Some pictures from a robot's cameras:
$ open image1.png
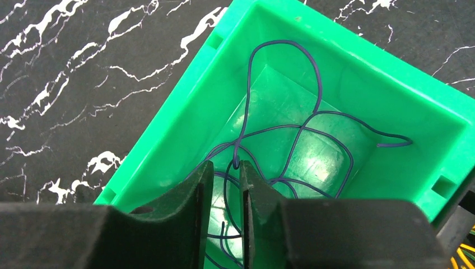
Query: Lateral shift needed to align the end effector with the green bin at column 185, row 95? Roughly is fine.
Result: left 17 mm
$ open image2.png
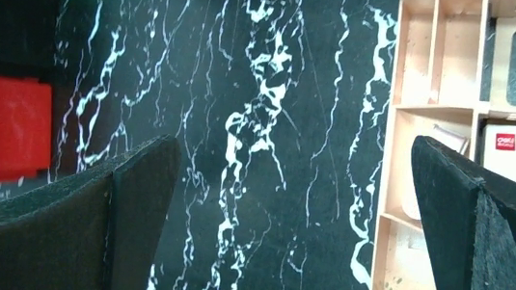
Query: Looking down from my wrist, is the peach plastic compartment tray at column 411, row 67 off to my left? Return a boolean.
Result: false
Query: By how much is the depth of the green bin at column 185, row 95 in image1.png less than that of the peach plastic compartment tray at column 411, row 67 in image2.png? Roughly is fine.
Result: 220 mm
